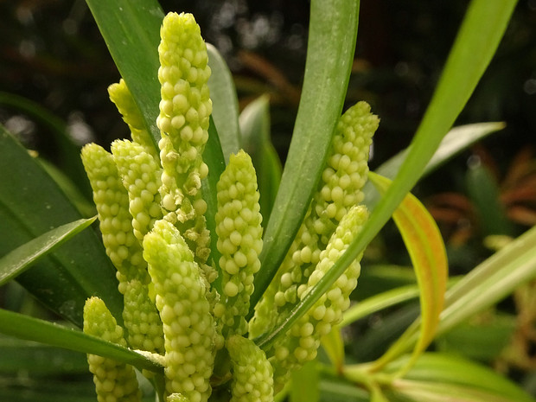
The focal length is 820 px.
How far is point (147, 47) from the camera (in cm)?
12.1
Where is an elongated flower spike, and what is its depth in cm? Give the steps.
Location: (185, 130)
Opposite edges: (180, 15), (208, 280)
Size in pixels = √((208 − 180)² + (280 − 15)²) = 266 px
Actual size ≈ 3.3 cm
Distance = focal length × actual size / size in pixels = 820 × 3.3 / 266 = 10.2 cm
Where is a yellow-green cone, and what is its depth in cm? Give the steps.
Location: (237, 240)
Opposite edges: (235, 332), (240, 150)
Size in pixels = √((240 − 235)² + (332 − 150)²) = 182 px
Actual size ≈ 2.3 cm
Distance = focal length × actual size / size in pixels = 820 × 2.3 / 182 = 10.4 cm
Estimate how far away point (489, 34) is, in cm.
8.9
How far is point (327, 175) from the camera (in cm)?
11.4
